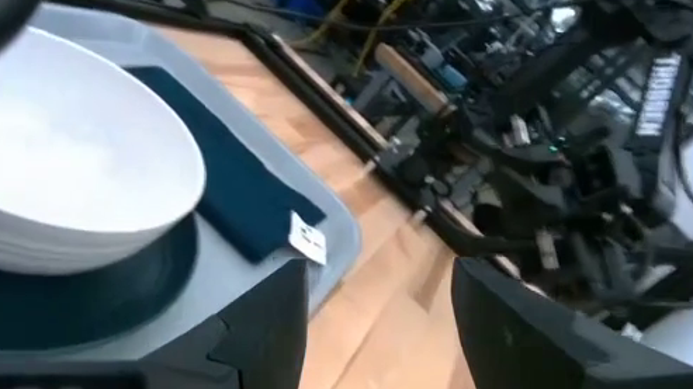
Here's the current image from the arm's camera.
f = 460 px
Input: Judging by depth only, is point (561, 260) nearer to the viewer than the bowl at pixel (33, 169)? True or false?
Output: false
Input: Judging by depth only, is point (271, 160) nearer to the viewer than point (167, 333)? True or false?
Output: false
Input: Judging by depth only, is the napkin at pixel (229, 187) nearer to the viewer than point (207, 295)? True or false?
Output: false
Input: From where this photo was taken, how far away is point (359, 156), in cm?
Output: 73.0 centimeters
Input: What's the depth of point (326, 148) in this frame, in cm?
Output: 66.6 centimeters
Input: Depth estimate for point (458, 221), please. Answer in cm.
Output: 74.6 centimeters
Input: The napkin at pixel (229, 187) to the bowl at pixel (33, 169), how far, in cm?
Output: 16.0 centimeters
